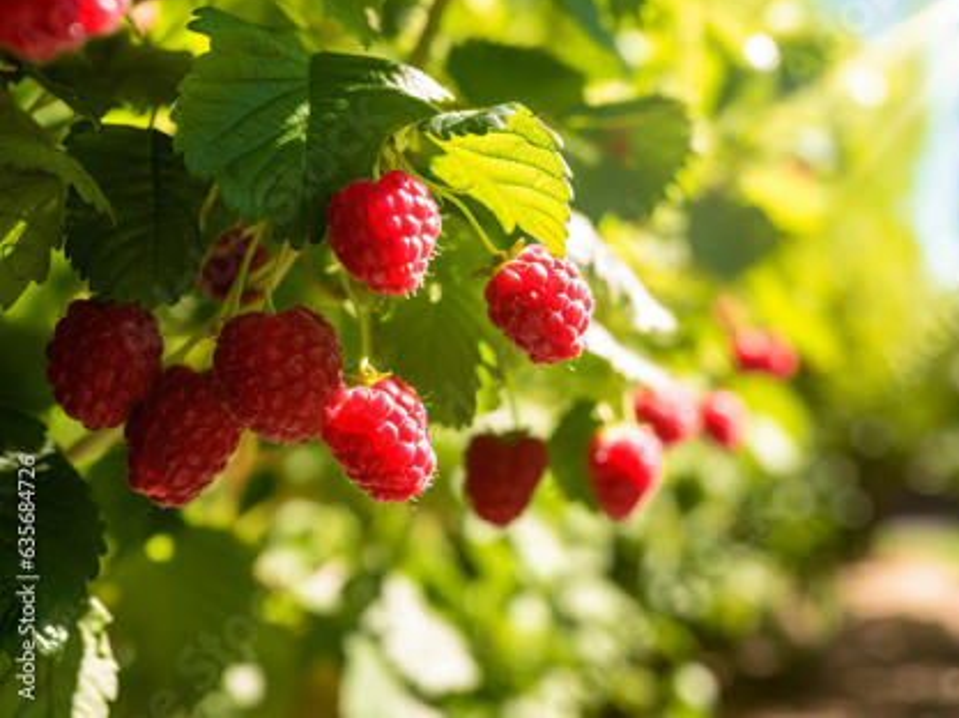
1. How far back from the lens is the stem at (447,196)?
~26.8 centimetres
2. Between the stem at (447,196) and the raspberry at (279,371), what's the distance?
~4.7 centimetres
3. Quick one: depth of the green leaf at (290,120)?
~24.2 centimetres
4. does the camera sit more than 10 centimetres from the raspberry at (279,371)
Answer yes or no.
Yes
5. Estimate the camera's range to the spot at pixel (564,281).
~25.3 centimetres
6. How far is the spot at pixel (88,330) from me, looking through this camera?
~24.7 centimetres
